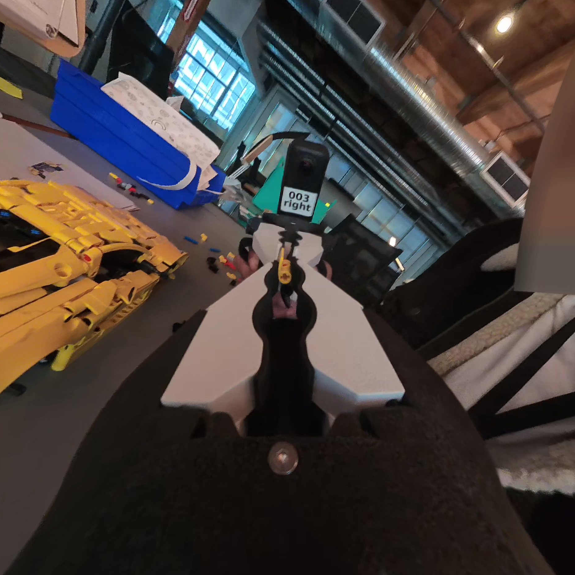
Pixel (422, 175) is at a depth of 482.7 centimeters.
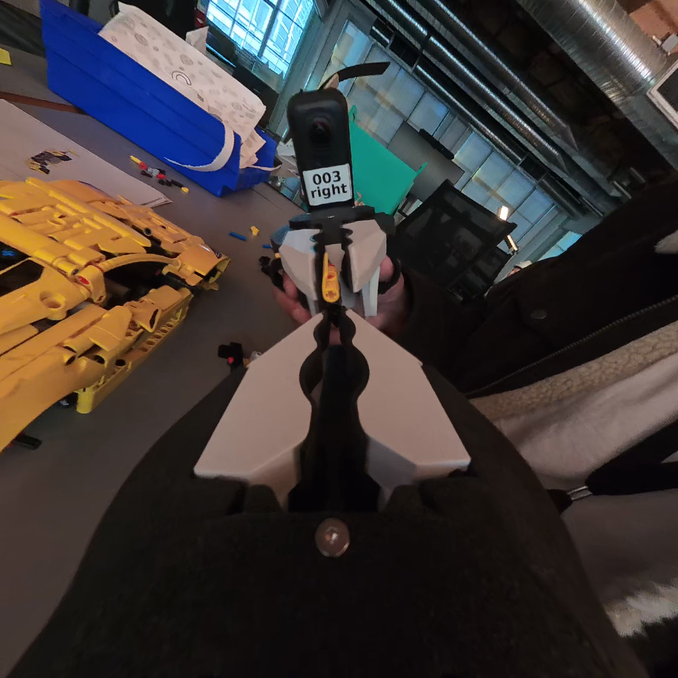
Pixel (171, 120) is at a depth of 41.8 centimeters.
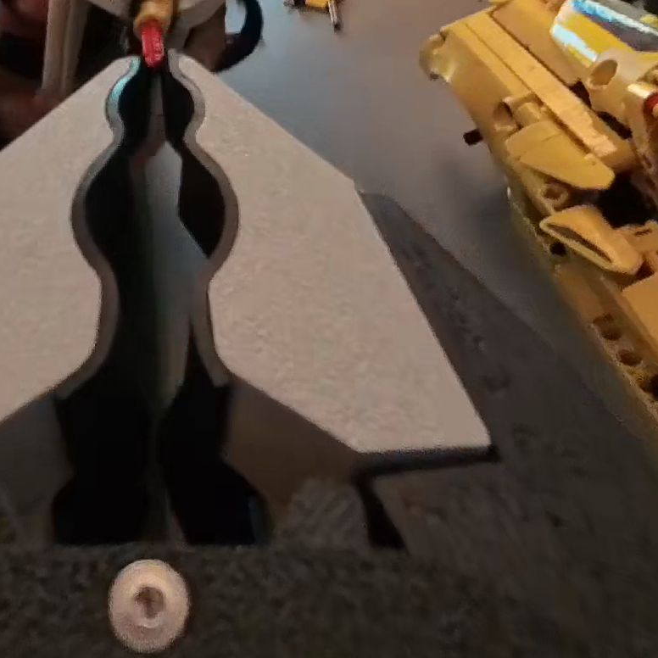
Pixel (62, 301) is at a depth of 7.6 centimeters.
